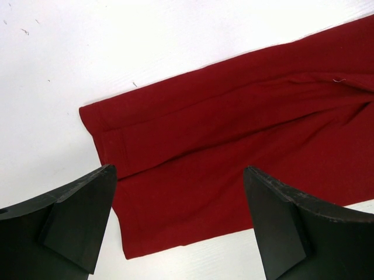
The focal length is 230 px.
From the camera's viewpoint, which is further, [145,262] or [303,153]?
[145,262]

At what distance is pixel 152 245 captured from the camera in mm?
289

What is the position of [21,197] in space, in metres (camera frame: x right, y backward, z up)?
(-0.229, -0.309, -0.074)

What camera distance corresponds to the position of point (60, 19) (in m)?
0.264

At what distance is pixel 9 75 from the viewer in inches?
11.05

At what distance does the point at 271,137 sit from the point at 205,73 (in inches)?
4.16

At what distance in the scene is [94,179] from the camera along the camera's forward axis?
0.116 meters

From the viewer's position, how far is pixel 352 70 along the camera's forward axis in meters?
0.241

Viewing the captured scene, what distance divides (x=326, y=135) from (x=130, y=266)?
30.3 centimetres

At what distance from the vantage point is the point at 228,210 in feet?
0.925

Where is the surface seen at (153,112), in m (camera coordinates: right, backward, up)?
(-0.041, -0.269, 0.036)

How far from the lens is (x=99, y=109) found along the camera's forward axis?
0.270m

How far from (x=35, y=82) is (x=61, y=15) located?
3.44 inches

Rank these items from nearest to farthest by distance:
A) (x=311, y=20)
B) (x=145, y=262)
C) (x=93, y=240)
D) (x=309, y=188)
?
(x=93, y=240) → (x=311, y=20) → (x=309, y=188) → (x=145, y=262)

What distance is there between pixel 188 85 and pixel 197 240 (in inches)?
7.60

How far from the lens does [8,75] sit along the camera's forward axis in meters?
0.281

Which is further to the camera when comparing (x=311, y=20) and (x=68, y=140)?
(x=68, y=140)
